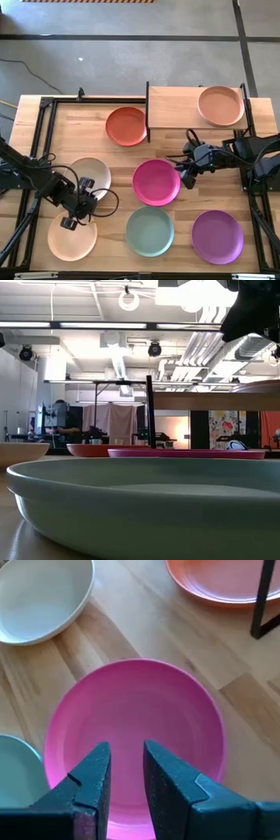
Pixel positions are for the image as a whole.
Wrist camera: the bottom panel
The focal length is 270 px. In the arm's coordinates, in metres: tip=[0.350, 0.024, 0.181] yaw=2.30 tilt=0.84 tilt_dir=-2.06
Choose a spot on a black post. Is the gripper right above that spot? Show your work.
Black post: at (263, 595)
Where the gripper would land: (177, 795)
Gap right in the picture ≈ 0.104 m
Gap up in the picture ≈ 0.169 m
Picture right, in the arm's axes = (cos(yaw), sin(yaw)) = (cos(2.30), sin(2.30)) = (-0.666, 0.746)
Picture up, in the arm's axes = (-sin(yaw), cos(yaw)) = (-0.746, -0.666)
Move = gap right * picture right + gap up * picture up = 0.104 * (-0.666, 0.746) + 0.169 * (-0.746, -0.666) = (-0.195, -0.035) m
Target = tip + move = (0.350, 0.024) + (-0.195, -0.035) = (0.155, -0.011) m
Length of the move = sqrt((-0.195)^2 + (-0.035)^2) = 0.198 m
Lined up (within 0.02 m)? 0.198 >= 0.02, so no
